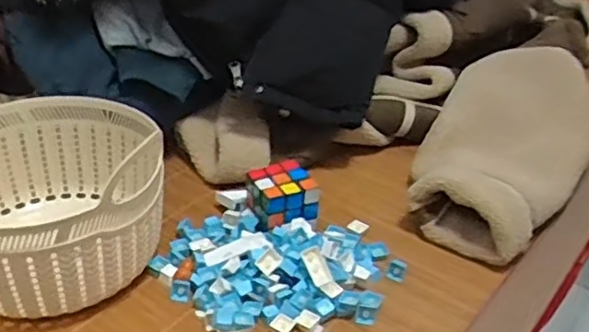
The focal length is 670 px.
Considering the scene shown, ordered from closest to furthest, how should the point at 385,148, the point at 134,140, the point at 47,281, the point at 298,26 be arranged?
the point at 47,281
the point at 134,140
the point at 298,26
the point at 385,148

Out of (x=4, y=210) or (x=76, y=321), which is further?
(x=4, y=210)

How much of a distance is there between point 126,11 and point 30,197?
9.53 inches

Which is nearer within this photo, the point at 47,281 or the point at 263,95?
the point at 47,281

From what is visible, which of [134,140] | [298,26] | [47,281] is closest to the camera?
[47,281]

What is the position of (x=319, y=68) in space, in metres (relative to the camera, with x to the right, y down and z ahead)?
(0.030, -0.119, 0.812)

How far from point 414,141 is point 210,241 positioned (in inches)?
13.34

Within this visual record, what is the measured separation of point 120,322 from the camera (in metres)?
0.61

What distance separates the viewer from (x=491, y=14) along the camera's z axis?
1016 mm

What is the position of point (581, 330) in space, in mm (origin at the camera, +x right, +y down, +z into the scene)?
(564, 323, 1331)

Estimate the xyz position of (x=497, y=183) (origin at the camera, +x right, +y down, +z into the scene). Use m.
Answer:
(0.216, 0.018, 0.717)

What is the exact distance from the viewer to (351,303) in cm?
62.5

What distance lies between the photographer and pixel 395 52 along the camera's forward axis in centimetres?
94.2

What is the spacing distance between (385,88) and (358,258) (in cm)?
30.1

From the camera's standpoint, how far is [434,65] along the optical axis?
940 millimetres

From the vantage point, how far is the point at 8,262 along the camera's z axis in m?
0.55

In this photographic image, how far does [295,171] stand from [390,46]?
30.5 cm

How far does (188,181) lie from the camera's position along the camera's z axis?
80.9 centimetres

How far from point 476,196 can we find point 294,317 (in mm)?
227

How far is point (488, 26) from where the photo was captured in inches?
39.95

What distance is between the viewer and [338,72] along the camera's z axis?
2.691 ft

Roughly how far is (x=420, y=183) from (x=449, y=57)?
299 mm

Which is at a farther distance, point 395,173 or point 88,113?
point 395,173
